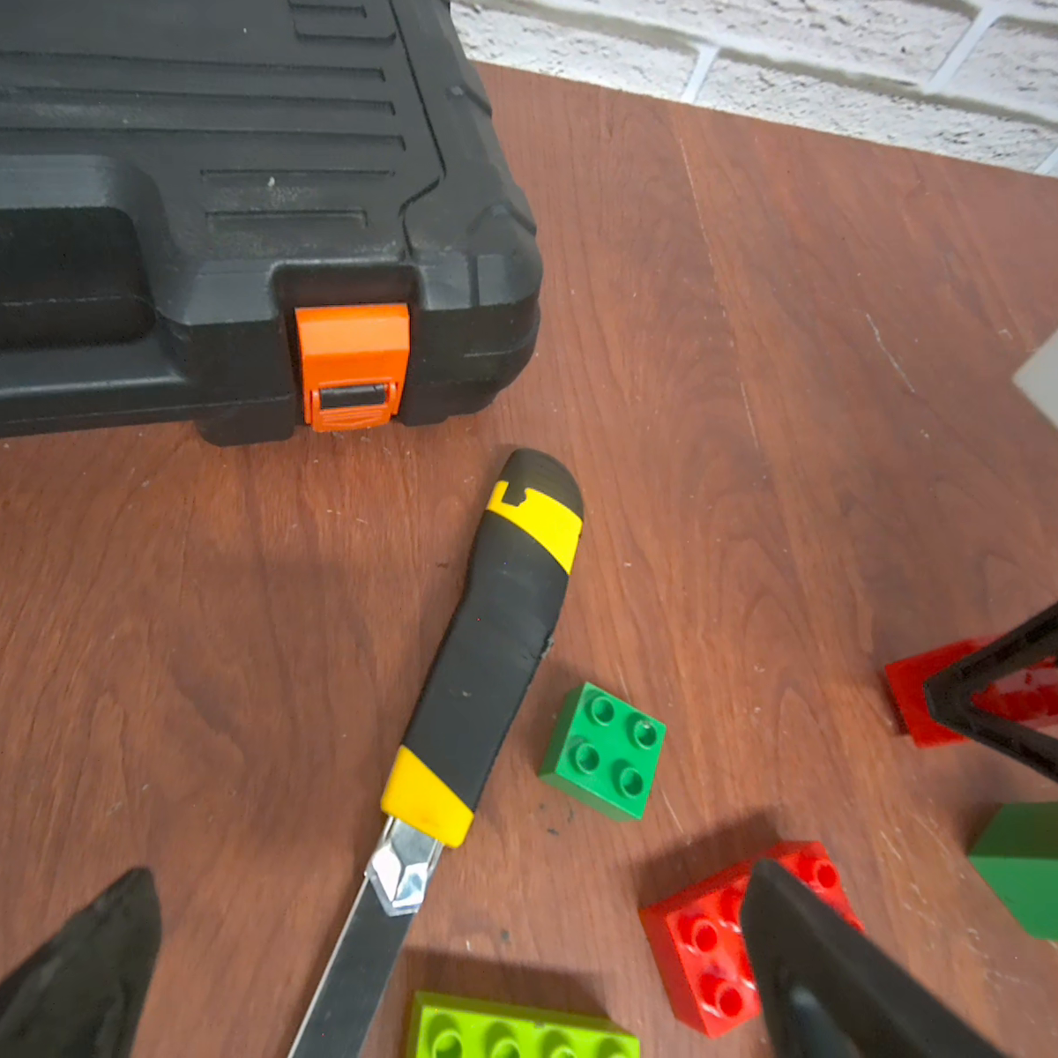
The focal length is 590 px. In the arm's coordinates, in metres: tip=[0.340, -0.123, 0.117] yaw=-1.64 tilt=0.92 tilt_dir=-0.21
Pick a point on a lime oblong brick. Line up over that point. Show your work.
Lime oblong brick: at (461, 1026)
Spot straight below the gripper: (401, 864)
Error right in the image ≈ 0.017 m
Error up in the image ≈ -0.037 m
Image right, in the arm's axes = (cos(yaw), sin(yaw)) = (cos(-1.64), sin(-1.64)) = (-0.069, -0.998)
Image up, in the arm's axes = (-sin(yaw), cos(yaw)) = (0.998, -0.069)
Move = error right · image right + error up · image up = 0.017 · (-0.069, -0.998) + (-0.037) · (0.998, -0.069) = (-0.038, -0.014) m
New position = tip + move = (0.340, -0.123) + (-0.038, -0.014) = (0.302, -0.137) m
Length of the move = √((-0.038)² + (-0.014)²) = 0.040 m
Lined up already (within 0.02 m)? 0.040 ≥ 0.02, so no
